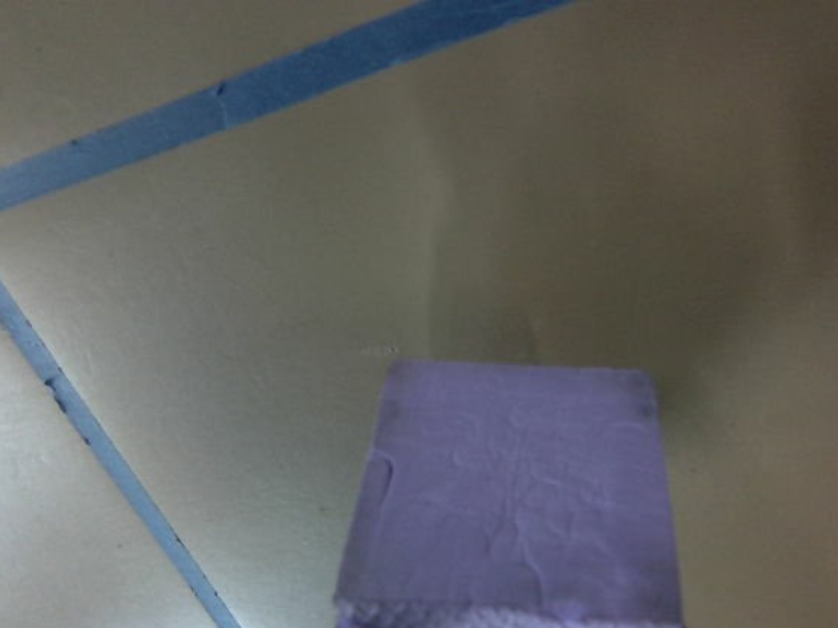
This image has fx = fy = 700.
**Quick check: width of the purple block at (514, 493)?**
From the image, the width of the purple block at (514, 493) is estimated at 58 mm.

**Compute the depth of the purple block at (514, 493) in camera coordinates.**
The distance between the camera and the purple block at (514, 493) comes out to 132 mm.

